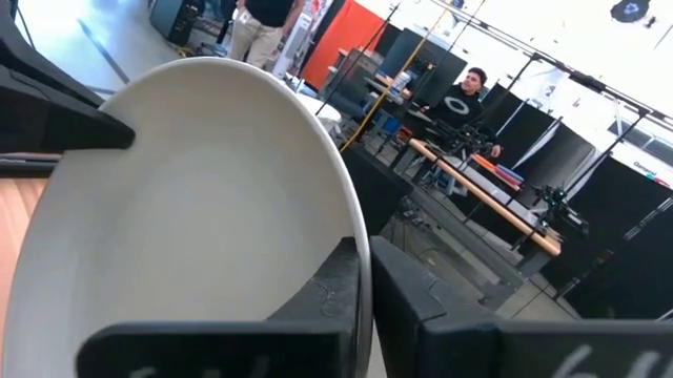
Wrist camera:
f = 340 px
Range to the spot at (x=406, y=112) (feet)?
9.7
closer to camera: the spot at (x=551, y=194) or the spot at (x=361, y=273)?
spot at (x=361, y=273)
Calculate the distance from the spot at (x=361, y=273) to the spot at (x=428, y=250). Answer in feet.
10.0
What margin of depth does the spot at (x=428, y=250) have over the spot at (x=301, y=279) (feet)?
9.3
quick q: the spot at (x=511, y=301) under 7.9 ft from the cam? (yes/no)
no
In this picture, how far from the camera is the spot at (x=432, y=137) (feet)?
9.6
